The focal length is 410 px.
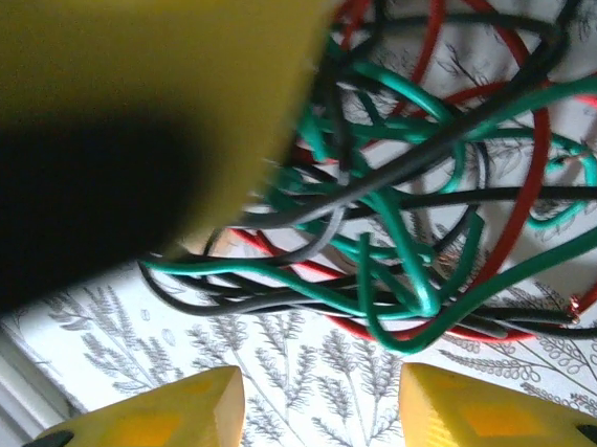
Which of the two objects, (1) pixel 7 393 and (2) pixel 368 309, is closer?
(2) pixel 368 309

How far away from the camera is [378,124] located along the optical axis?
9.8cm

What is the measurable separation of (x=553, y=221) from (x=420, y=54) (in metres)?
0.06

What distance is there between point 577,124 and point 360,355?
9.3 cm

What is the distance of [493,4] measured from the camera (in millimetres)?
107

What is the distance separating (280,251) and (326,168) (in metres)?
0.03

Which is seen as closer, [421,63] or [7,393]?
[421,63]

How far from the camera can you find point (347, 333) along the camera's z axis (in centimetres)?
13.5

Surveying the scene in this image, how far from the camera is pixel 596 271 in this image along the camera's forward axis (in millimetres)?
107

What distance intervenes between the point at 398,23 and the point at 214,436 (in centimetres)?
11.1

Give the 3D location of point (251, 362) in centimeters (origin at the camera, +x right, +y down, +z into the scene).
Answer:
(-1.7, 5.1, 15.0)

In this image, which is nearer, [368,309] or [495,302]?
[368,309]

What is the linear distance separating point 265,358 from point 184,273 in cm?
5.7

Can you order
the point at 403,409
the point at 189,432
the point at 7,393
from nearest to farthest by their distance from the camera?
the point at 189,432 < the point at 403,409 < the point at 7,393

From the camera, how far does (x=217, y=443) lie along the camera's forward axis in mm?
72

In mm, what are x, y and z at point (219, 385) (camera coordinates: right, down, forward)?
(-15, 31, 79)

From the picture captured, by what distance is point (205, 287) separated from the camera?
0.12 metres

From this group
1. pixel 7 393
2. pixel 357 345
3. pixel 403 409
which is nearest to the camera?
pixel 403 409

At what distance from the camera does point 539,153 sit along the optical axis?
8.1 cm

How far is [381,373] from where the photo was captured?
133 mm

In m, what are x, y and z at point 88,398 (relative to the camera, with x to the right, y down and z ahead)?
(-0.093, 0.077, 0.182)

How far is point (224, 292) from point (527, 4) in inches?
4.46

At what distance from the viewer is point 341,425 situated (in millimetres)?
141
